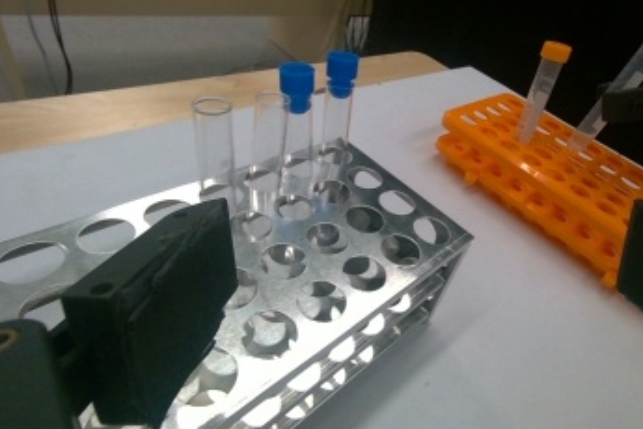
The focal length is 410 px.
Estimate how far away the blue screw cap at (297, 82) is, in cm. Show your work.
Actual span ≈ 2.2 cm
Edges: (297, 62), (297, 112)
Span in pixels = 112 − 62 = 50 px
Distance from the camera = focal length × actual span ÷ span in pixels = 410 × 2.2 ÷ 50 = 18.0 cm
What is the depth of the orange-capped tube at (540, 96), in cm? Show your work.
Actual span ≈ 8.2 cm
Edges: (525, 143), (558, 44)
Span in pixels = √((558 − 525)² + (143 − 44)²) = 104 px
Distance from the camera = focal length × actual span ÷ span in pixels = 410 × 8.2 ÷ 104 = 32.3 cm
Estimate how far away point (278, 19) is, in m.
2.070
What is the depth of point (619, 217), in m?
0.301
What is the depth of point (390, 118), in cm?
43.3
